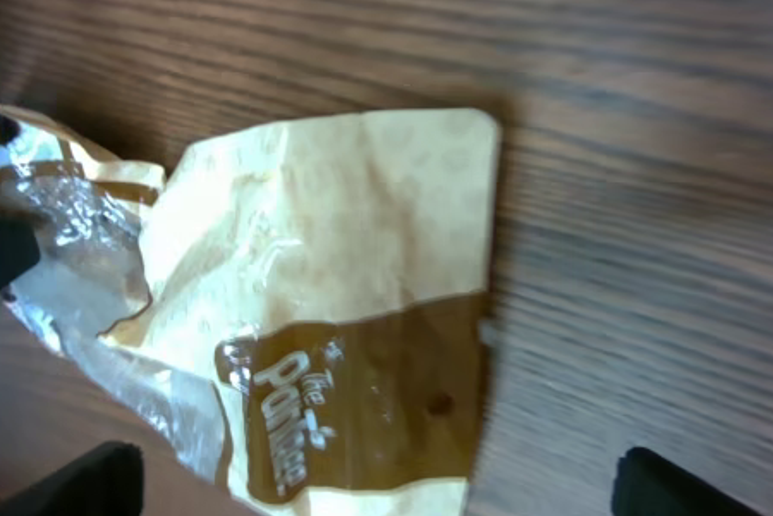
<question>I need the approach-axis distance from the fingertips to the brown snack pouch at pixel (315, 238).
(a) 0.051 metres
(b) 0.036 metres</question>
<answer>a</answer>
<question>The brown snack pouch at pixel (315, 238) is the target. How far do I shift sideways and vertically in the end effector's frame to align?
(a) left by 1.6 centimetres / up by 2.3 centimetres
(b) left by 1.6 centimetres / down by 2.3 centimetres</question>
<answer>a</answer>
